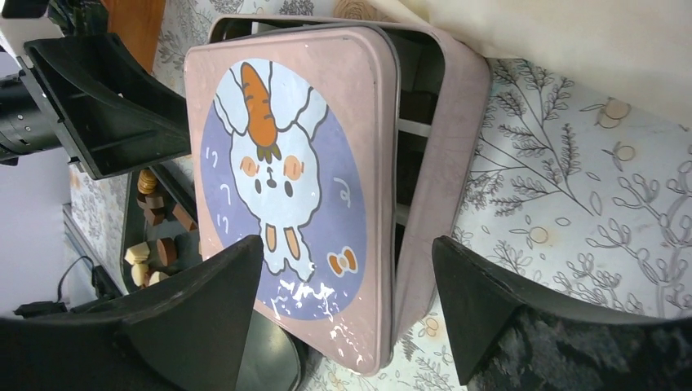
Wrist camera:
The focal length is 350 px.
The z-distance from the camera to the surface at (184, 100) is 32.7 cm.
In the real scene, the surface at (451, 312) and the surface at (343, 151) are separated by 8.5 cm, point to point.
The distance separating the surface at (552, 112) and the surface at (191, 356) is roughly 18.4 cm.
Seen from the camera, the surface at (84, 247) lies at a depth of 71.4 cm.
Measured from the camera, the surface at (538, 121) is 17.8 cm away.
